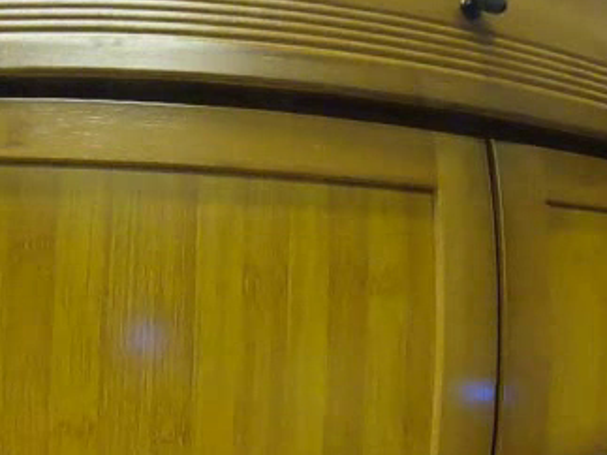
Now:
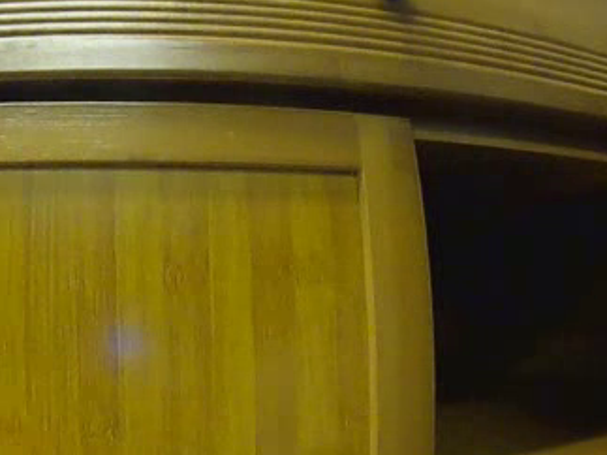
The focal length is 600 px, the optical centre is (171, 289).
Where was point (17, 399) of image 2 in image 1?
[88, 402]
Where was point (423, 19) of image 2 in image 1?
[499, 40]
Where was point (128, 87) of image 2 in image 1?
[212, 91]
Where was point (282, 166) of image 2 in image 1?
[363, 179]
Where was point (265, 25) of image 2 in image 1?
[350, 37]
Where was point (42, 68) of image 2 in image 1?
[128, 67]
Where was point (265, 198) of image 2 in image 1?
[346, 211]
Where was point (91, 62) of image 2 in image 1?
[178, 64]
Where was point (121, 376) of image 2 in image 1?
[194, 383]
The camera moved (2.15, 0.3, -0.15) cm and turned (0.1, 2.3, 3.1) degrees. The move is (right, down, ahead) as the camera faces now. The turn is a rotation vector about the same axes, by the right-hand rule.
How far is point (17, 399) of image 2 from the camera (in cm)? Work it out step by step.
Match in image 1: (88, 402)
Lens distortion: too large to triangulate
Estimated depth: about 22.6 cm
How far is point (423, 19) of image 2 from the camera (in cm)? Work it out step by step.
Match in image 1: (499, 40)
Lens distortion: too large to triangulate
Estimated depth: about 26.4 cm
